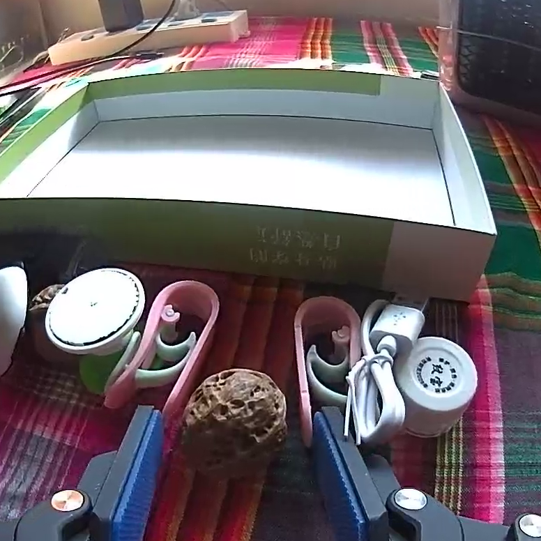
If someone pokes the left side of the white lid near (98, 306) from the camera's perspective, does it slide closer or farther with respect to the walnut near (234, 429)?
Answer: Closer
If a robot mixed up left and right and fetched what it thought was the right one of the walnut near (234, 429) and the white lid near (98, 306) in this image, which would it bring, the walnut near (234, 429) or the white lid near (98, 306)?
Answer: The white lid
